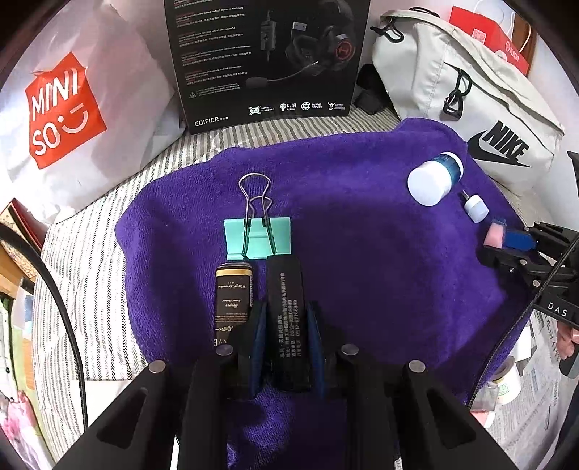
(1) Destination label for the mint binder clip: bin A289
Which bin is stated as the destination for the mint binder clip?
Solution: Bin A289.
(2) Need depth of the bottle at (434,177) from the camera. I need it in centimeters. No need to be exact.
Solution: 15
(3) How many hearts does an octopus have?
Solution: Three hearts.
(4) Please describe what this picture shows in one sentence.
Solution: The picture shows black gripper fingers over a purple surface holding several small items, including a mint binder clip and a glossy black object, with bags and a black headset box behind them.
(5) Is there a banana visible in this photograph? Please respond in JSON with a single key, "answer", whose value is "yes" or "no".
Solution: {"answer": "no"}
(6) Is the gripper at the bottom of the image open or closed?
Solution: Closed around a black object.
